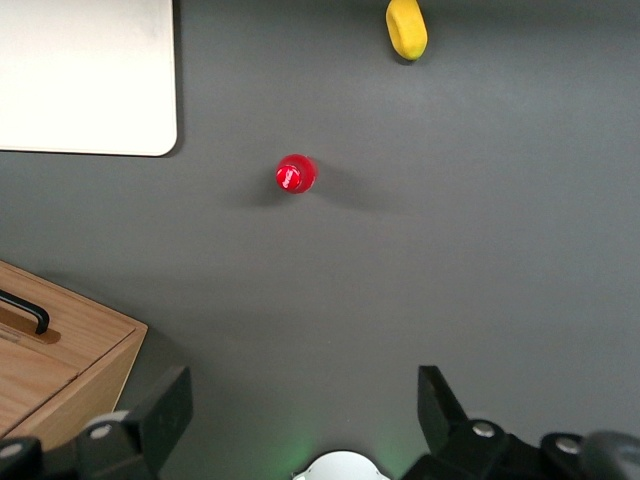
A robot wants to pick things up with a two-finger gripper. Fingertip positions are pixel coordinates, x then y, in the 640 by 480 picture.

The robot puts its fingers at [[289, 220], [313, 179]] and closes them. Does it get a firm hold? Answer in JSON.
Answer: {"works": false, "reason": "slips"}

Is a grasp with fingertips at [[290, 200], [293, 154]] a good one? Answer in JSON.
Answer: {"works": true}

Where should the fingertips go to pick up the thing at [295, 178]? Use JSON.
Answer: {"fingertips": [[270, 167], [315, 183]]}

